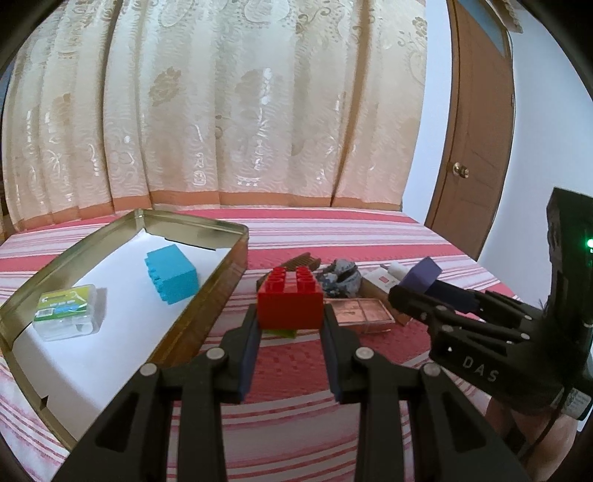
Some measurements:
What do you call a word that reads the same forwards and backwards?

It is called a palindrome.

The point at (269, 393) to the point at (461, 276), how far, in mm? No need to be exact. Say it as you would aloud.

Four hundred one millimetres

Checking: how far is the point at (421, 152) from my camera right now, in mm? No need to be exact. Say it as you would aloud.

Six hundred thirty-one millimetres

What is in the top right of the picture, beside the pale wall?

It is a brown door with a round metal knob.

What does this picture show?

It shows a robot gripper with a red toy brick at its fingertips above a striped tablecloth, next to a gold-coloured tray and an assortment of small objects.

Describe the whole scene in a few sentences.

A black gripper reaches over a table covered with a pink, red and white striped cloth, with a red studded brick at its fingertips. On the left is a shallow gold-coloured tray with a white base, holding a blue studded block and a small clear plastic container, while a cluster of small items sits in the middle of the table. Behind the table are a pale patterned curtain and a brown door, and another black device stands on the right.

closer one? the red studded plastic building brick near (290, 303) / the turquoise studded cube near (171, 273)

The red studded plastic building brick

